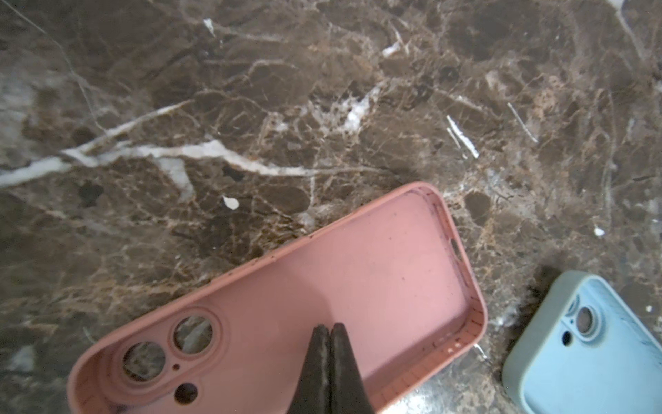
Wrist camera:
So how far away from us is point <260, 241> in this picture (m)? 0.098 meters, roughly.
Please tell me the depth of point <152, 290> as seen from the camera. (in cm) About 8.8 centimeters.
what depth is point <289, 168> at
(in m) 0.102 meters.
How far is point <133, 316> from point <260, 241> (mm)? That's roughly 51 millimeters.
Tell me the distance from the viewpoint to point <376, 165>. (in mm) Roughly 111 millimeters from the viewpoint.
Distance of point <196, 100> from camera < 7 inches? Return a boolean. true
